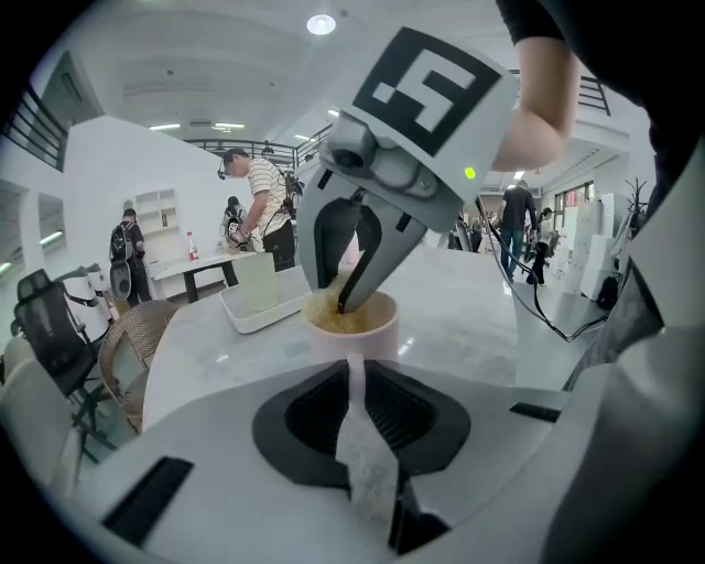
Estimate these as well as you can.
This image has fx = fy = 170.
1. Compute the depth of pixel (256, 202) in camera coordinates. [cm]
It's about 101.9 cm away.
2. I need the actual distance from pixel (256, 202) to pixel (302, 293), not the on-screen one. [cm]
About 103.3 cm, straight-line.
3. Report the depth value at pixel (208, 232). [cm]
Close to 240.2 cm.
